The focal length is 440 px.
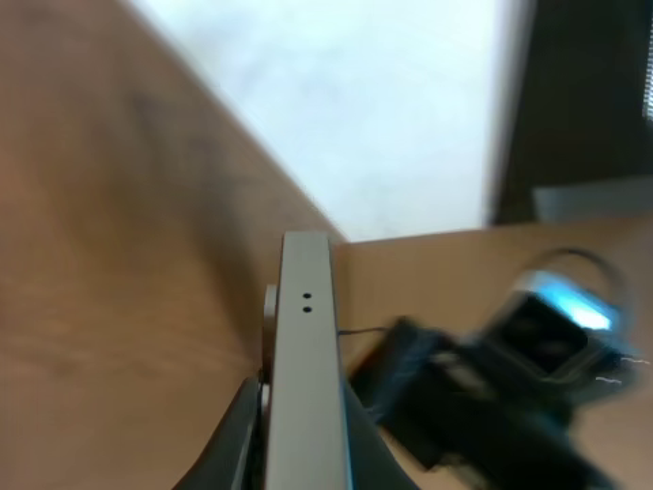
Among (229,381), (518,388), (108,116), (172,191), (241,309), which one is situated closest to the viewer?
(518,388)

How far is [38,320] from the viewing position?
0.975 ft

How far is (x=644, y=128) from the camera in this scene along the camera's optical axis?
80.9 cm

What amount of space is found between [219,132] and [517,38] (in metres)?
0.379

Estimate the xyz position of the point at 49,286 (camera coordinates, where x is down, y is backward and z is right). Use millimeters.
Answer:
(30, -308, -199)

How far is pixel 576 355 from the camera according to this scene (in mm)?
218

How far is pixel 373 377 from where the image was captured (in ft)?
0.700

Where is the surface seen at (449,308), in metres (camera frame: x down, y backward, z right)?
(0.157, -1.107, 0.304)

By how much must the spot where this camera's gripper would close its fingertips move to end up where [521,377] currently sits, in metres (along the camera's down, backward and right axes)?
(0.035, -0.136, 0.105)

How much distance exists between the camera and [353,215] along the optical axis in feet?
3.435

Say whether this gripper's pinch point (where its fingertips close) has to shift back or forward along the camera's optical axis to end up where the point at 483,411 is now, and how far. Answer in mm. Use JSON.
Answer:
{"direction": "forward", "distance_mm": 139}

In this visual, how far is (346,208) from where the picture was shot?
39.63 inches

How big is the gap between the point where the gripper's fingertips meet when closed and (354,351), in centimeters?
110.0

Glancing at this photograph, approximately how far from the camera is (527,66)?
2.072 feet

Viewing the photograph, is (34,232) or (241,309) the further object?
(241,309)

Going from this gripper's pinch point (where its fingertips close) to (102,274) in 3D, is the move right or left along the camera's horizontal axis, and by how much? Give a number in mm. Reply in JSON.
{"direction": "left", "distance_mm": 181}

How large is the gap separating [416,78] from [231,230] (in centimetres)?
30.9

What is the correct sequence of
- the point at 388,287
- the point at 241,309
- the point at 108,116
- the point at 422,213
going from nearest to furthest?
the point at 108,116 < the point at 241,309 < the point at 422,213 < the point at 388,287

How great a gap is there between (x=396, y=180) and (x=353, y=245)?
40.4cm

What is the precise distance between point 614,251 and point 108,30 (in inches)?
42.37

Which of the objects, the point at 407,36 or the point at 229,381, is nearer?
the point at 407,36

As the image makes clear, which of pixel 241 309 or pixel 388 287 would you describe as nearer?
pixel 241 309

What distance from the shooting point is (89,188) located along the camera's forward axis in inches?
13.86

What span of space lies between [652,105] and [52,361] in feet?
2.998

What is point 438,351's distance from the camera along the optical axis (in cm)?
25.4

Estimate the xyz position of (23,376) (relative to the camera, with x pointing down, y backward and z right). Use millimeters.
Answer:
(87, -282, -200)

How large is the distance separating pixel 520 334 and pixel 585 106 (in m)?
0.662
